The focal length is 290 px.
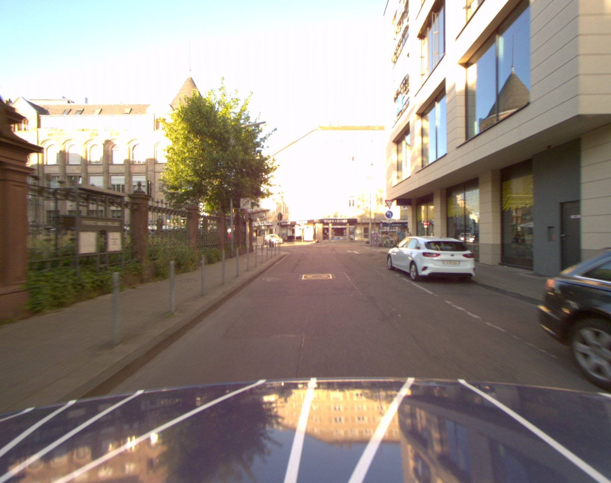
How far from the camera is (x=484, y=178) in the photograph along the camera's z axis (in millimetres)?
11750

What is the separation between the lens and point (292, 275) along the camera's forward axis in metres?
11.6

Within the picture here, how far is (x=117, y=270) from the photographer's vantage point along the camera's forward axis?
24.3 ft

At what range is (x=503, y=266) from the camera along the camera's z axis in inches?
437

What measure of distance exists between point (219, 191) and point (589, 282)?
17457 mm

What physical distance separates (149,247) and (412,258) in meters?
8.60

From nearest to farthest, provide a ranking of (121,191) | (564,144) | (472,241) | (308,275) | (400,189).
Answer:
(564,144) → (308,275) → (400,189) → (472,241) → (121,191)

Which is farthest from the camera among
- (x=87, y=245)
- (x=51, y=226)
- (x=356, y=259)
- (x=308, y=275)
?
(x=356, y=259)

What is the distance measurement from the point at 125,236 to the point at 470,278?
31.5 feet

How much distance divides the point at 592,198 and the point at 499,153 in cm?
264

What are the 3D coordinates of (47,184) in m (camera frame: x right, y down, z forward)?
(-4.72, -1.04, 5.43)

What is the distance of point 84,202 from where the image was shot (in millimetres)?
6279

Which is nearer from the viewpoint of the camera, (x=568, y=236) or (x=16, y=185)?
(x=16, y=185)

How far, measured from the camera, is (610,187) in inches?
254

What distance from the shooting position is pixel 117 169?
45.9 meters

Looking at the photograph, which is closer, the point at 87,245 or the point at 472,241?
the point at 87,245

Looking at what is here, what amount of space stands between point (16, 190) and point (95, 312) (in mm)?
2513

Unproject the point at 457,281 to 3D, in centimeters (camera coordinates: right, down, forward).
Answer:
(447, 118, 832)

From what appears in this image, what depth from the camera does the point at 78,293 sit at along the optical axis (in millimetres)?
5844

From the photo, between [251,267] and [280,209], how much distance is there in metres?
44.2

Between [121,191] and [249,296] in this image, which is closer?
[249,296]

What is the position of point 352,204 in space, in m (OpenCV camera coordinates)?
(7.56, -5.73, 44.63)

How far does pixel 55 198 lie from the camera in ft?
18.3
